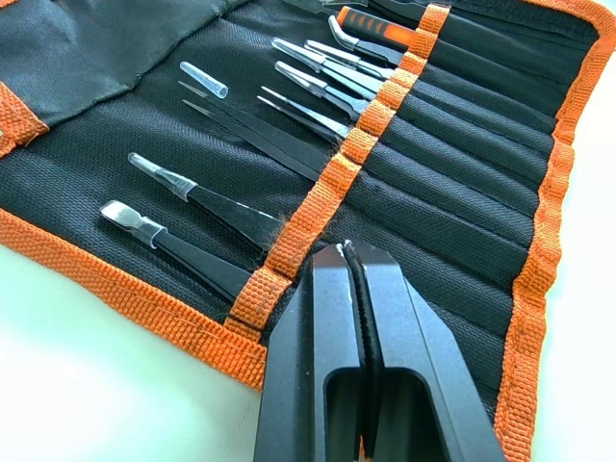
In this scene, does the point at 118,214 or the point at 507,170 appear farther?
the point at 507,170

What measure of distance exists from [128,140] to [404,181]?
9.3 centimetres

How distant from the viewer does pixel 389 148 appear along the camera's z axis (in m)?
0.128

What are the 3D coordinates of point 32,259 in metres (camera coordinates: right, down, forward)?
(-0.071, 0.008, 0.097)

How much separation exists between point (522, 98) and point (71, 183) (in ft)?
0.523

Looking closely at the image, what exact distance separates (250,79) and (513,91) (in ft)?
0.334

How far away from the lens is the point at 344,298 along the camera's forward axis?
68mm

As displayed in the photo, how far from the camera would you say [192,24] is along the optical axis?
0.146m

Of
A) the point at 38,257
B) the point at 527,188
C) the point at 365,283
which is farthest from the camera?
the point at 527,188

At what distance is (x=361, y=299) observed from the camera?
0.229ft

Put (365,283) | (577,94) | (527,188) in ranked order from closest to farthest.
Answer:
(365,283) → (527,188) → (577,94)

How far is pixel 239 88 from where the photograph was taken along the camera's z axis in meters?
0.132

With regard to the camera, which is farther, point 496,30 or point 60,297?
point 496,30

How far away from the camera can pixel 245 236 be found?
0.111 m

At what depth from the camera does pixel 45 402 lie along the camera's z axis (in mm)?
80

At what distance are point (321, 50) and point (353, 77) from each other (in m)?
0.021

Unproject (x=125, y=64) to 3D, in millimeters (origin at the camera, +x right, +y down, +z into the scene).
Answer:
(-62, -56, 128)

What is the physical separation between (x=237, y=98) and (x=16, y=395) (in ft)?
0.332

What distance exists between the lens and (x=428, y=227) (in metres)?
0.117

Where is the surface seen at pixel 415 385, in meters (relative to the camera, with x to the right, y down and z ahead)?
(0.016, 0.023, 0.055)

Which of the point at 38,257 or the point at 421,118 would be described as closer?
the point at 38,257

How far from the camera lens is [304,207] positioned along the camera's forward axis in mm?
117

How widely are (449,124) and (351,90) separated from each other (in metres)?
0.037
